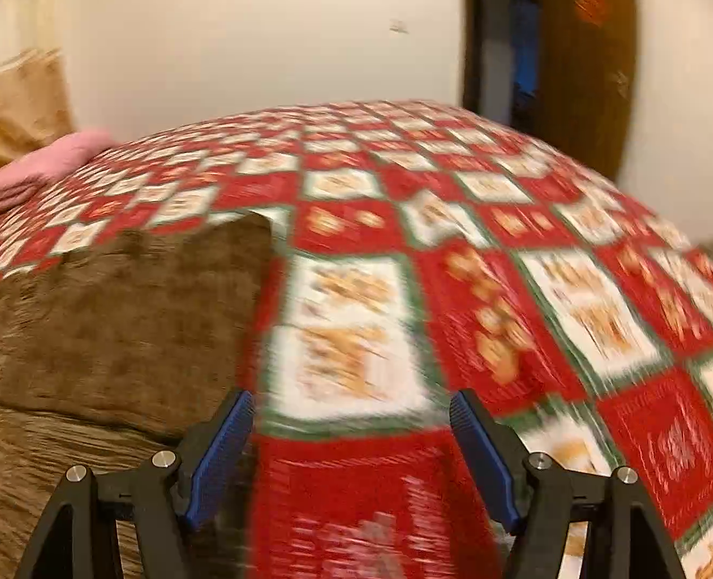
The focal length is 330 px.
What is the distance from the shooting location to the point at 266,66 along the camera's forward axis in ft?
5.208

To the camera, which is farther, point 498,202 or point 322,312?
point 498,202

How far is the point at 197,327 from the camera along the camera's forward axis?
0.565ft

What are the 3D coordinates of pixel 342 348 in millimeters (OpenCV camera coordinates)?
(-7, 31, 175)

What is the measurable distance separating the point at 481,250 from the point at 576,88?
2505 mm

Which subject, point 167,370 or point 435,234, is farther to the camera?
point 435,234

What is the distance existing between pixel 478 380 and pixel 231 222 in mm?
206

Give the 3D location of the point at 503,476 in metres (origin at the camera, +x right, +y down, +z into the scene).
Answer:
(0.035, 0.043, 0.063)

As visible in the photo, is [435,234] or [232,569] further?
[435,234]

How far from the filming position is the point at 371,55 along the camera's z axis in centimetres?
167.6

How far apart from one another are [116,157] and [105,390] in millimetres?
976

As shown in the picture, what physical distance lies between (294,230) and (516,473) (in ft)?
0.827

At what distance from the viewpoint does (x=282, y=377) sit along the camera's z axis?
0.522ft

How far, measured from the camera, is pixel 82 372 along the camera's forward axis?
14.6cm

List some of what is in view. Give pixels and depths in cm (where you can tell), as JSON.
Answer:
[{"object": "brown door", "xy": [588, 42]}, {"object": "bed", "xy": [534, 236], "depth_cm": 27.5}]

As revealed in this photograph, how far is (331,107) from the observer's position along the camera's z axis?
3.185ft

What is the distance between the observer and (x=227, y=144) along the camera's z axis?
24.15 inches

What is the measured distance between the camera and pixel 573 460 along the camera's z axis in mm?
111
